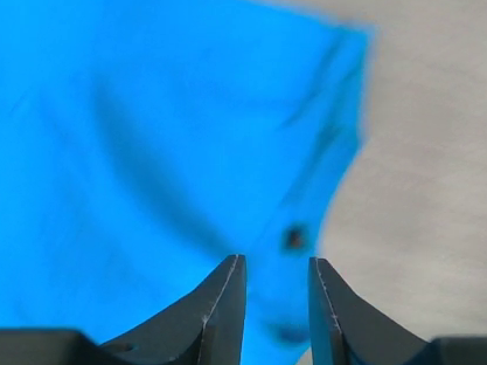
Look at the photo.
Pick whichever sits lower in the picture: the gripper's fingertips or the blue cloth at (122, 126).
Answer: the gripper's fingertips
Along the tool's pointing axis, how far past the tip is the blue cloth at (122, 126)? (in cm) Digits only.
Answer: 14.7
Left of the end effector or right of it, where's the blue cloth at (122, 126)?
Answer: left
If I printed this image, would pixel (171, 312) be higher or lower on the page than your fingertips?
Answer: lower
